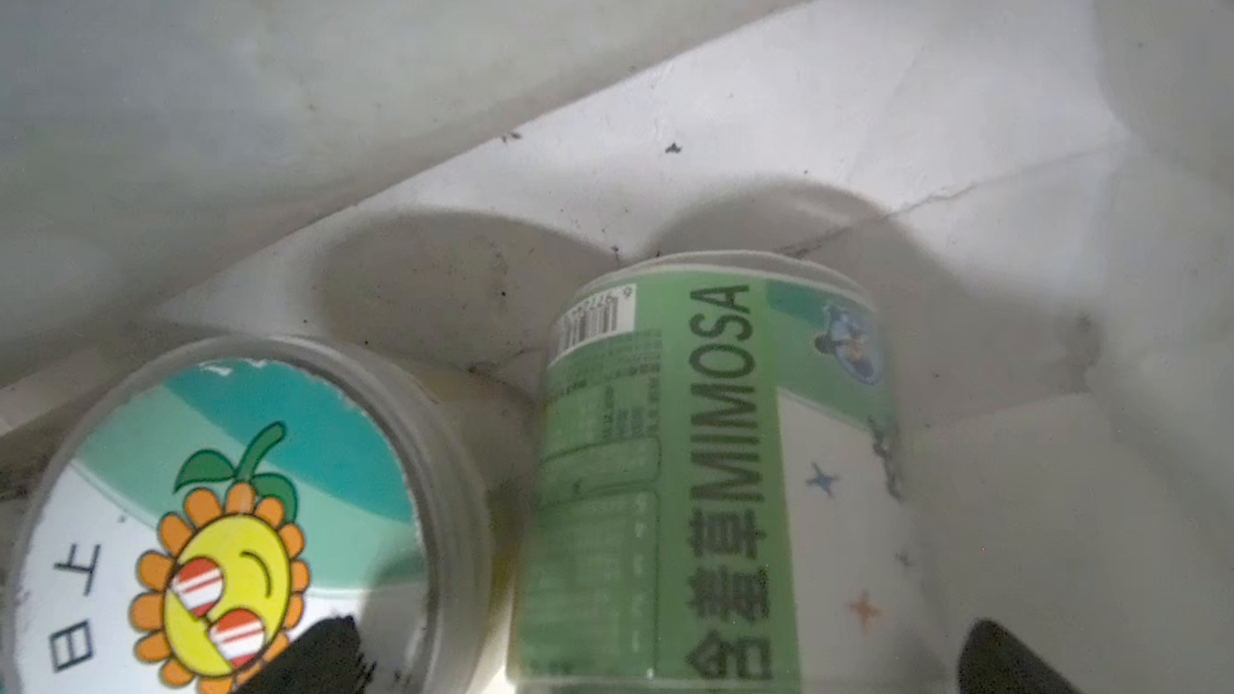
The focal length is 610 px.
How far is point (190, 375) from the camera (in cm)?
10.2
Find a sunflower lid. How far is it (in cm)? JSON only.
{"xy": [223, 520], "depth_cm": 10.0}
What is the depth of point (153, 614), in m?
0.098
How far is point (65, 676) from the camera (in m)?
0.097
